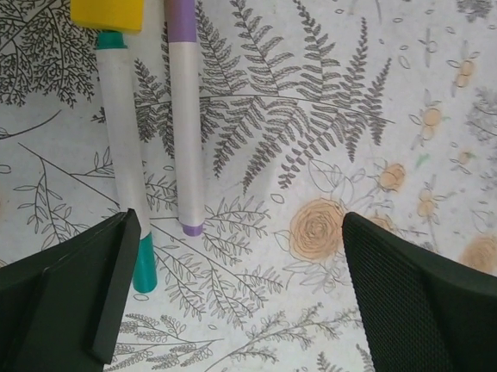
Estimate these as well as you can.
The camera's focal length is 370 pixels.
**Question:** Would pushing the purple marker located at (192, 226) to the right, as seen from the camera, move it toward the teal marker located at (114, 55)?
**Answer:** No

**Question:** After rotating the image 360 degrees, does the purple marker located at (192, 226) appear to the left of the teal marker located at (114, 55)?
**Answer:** No

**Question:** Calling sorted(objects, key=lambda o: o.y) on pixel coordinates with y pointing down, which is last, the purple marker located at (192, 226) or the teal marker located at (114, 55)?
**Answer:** The purple marker

